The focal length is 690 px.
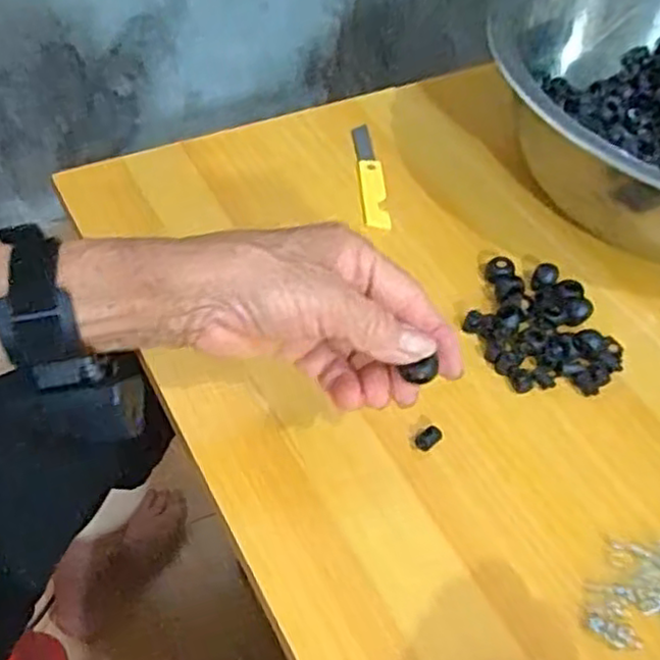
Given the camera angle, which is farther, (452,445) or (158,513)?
(158,513)

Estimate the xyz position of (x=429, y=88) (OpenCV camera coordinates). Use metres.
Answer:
(0.074, -0.193, 0.635)

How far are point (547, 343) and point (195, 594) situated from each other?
1.783 ft

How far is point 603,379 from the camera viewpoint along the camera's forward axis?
44.3 cm

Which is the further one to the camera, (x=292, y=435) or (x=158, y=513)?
(x=158, y=513)

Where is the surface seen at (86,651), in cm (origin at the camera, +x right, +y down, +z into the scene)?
(-28.6, 37.9, 72.8)

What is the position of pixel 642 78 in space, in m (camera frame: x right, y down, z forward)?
(0.237, -0.191, 0.641)

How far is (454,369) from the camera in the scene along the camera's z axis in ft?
1.120

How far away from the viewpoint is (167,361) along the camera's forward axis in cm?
39.5

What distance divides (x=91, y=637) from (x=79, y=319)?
1.973 feet

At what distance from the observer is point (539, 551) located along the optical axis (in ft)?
1.205

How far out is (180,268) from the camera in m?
0.296

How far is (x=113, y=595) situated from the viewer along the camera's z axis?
769 mm

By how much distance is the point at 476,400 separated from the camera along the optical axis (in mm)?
424

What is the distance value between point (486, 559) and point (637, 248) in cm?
25.1

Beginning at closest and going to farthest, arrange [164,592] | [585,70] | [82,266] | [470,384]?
[82,266], [470,384], [585,70], [164,592]

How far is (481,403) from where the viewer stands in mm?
424

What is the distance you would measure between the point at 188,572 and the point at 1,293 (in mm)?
600

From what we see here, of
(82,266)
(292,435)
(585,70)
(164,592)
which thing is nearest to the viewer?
(82,266)

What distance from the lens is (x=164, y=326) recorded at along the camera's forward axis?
0.307 meters

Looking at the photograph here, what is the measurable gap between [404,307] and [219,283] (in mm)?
92

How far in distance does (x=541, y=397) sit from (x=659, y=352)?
0.083m

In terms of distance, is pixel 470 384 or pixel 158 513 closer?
pixel 470 384
